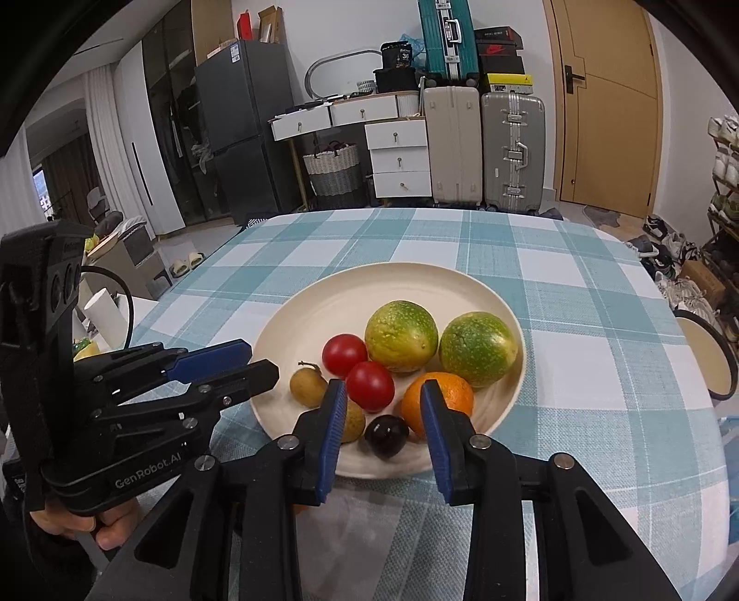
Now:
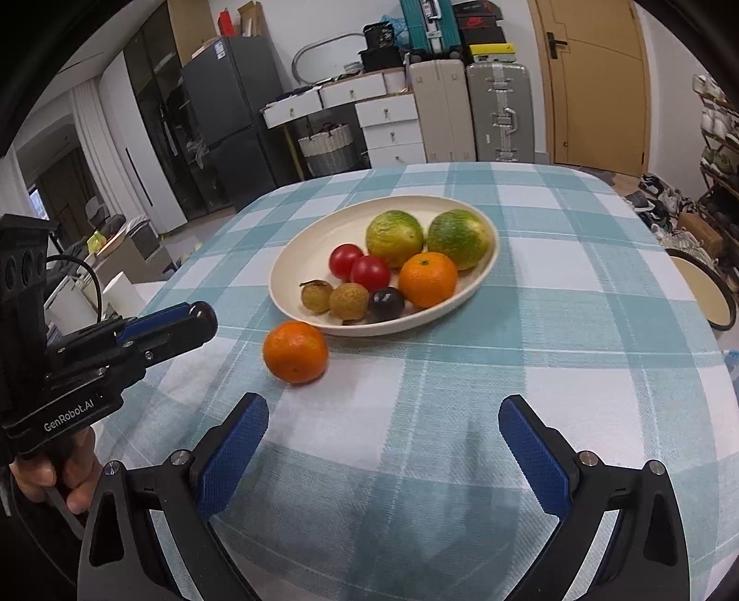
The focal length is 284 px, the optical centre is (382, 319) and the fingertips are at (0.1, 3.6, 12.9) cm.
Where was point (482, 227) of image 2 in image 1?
[510, 341]
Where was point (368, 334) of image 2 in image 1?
[363, 476]
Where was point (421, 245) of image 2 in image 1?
[433, 352]
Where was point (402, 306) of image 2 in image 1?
[404, 437]
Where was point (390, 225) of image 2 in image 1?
[399, 329]
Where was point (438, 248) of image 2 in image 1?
[455, 367]
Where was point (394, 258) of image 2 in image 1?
[399, 366]
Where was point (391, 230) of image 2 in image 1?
[399, 337]
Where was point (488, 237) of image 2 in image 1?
[515, 354]
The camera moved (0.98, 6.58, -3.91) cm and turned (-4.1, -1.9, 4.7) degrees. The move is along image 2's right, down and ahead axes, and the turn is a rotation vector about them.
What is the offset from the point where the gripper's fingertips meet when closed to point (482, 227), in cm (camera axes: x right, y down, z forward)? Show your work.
In image 1: (510, 341)
Lens distortion: too large to triangulate
Estimated depth ≈ 19.5 cm
Right of the camera ≈ 7.5 cm
Down from the camera ≈ -6.9 cm
From the fingertips = (right, down, depth) − fingertips = (7.5, -6.9, 19.5) − (0.1, 3.6, 12.9) = (7.4, -10.5, 6.6) cm
Between the fingers? no
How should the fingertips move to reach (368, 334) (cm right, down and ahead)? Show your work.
In image 1: (363, 476)
Lens distortion: too large to triangulate
Estimated depth ≈ 18.1 cm
Right of the camera = (x − centre x) × depth / focal length = (368 − 382) × 18.1 / 284 = -0.9 cm
Down from the camera = (y − centre y) × depth / focal length = (334 − 319) × 18.1 / 284 = 1.0 cm
From the fingertips = (right, down, depth) − fingertips = (-0.9, 1.0, 18.1) − (0.1, 3.6, 12.9) = (-1.0, -2.6, 5.2) cm
Between the fingers? no
